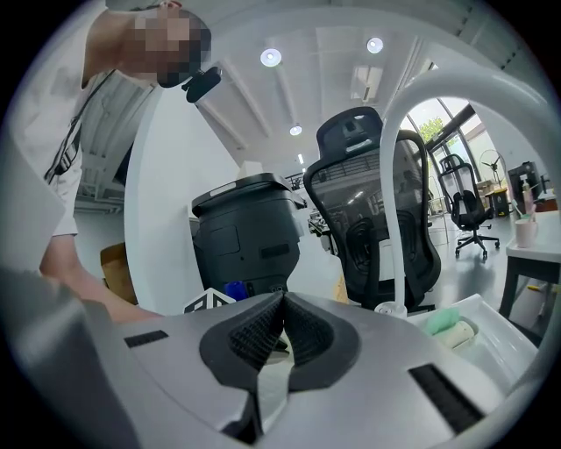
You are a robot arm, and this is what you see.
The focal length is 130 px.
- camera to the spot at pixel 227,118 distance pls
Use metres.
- 4.039 m
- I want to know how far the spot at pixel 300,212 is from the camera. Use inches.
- 7.9 in
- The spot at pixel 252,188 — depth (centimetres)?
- 54.1 cm
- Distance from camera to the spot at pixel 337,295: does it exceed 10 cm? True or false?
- True
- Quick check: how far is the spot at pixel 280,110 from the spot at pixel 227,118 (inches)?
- 80.7 in
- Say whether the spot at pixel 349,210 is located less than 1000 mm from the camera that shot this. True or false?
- True
